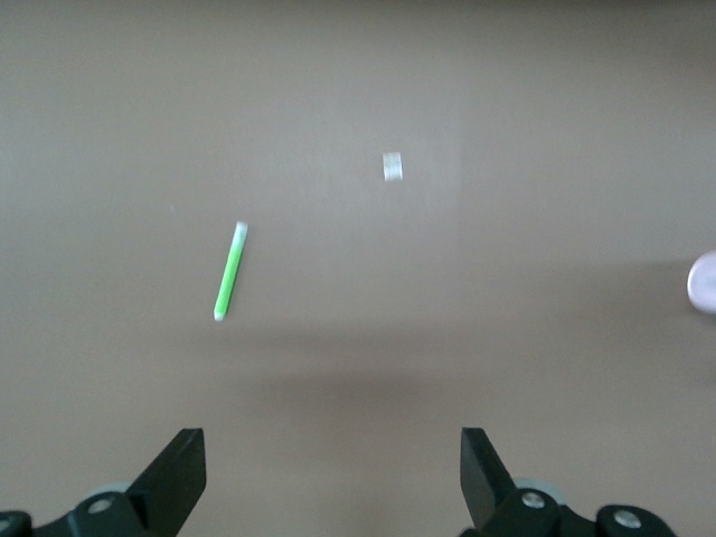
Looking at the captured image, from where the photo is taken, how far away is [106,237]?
584mm

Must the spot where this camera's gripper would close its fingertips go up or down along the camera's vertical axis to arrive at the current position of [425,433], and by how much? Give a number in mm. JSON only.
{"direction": "down", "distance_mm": 165}

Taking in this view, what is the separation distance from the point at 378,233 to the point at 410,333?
0.477ft

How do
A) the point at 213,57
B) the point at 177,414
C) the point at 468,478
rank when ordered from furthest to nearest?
the point at 177,414 > the point at 213,57 > the point at 468,478

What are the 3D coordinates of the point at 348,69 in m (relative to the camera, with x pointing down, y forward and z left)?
(-0.268, 0.569, 0.017)

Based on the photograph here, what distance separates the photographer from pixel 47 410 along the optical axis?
60.4 centimetres

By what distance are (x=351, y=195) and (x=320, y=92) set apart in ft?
0.46

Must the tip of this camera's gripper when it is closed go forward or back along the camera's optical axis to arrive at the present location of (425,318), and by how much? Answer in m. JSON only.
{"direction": "forward", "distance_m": 0.435}

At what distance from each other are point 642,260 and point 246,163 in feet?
1.83

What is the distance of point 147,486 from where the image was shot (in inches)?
4.52

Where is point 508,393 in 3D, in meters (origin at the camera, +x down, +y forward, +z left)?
(0.169, 0.610, -0.207)

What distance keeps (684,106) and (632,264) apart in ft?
0.72

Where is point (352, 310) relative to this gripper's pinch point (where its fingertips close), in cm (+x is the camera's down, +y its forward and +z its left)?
(-1.1, 43.3, 0.1)

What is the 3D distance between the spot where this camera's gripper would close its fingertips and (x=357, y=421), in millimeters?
470

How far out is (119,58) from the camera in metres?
0.56

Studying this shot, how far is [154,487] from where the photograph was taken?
0.12 metres

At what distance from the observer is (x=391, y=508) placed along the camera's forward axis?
2.043 ft

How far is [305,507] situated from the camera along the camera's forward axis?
621 millimetres

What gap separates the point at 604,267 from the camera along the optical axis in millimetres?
596

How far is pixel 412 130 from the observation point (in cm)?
57.7

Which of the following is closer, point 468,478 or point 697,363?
point 468,478

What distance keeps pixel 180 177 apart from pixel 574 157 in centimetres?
53.1

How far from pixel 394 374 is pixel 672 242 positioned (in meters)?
0.43

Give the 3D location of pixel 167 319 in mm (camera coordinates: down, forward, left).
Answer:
(63, 595, 268)

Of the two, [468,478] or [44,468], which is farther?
[44,468]

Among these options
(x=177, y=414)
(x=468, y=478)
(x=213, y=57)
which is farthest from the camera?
(x=177, y=414)

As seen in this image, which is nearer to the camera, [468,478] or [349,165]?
[468,478]
